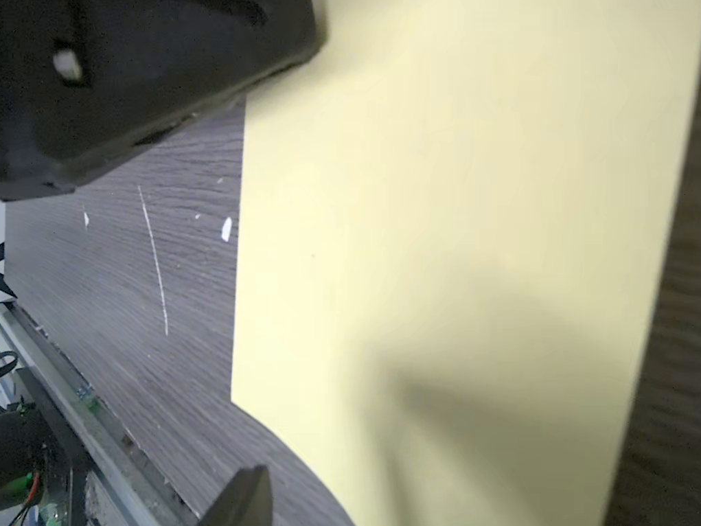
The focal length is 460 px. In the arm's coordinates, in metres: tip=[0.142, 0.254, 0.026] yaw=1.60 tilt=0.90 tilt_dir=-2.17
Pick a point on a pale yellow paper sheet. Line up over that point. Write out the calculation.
Pale yellow paper sheet: at (461, 158)
Going straight down, the gripper lands at: (391, 489)
Offset right in the picture ≈ 0.013 m
Offset up in the picture ≈ 0.064 m
Picture right, in the arm's axes = (cos(yaw), sin(yaw)) = (cos(1.60), sin(1.60)) = (-0.029, 1.000)
Picture up, in the arm's axes = (-sin(yaw), cos(yaw)) = (-1.000, -0.029)
Move = offset right × picture right + offset up × picture up = 0.013 × (-0.029, 1.000) + 0.064 × (-1.000, -0.029) = (-0.064, 0.011) m
Goal = tip + move = (0.142, 0.254) + (-0.064, 0.011) = (0.078, 0.265) m
Length of the move = √((-0.064)² + 0.011²) = 0.065 m
Lined up already (within 0.02 m)? 0.065 ≥ 0.02, so no
